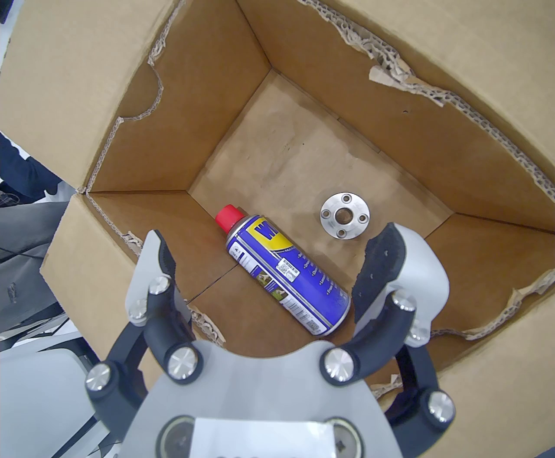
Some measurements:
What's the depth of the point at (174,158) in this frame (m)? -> 0.256 meters.
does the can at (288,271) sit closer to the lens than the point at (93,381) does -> Nope.
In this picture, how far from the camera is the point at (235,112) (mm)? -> 280 millimeters.
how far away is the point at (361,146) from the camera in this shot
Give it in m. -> 0.251 meters.
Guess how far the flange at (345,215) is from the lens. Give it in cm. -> 25.0 centimeters.
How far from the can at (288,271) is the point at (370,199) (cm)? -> 13.7 centimeters.
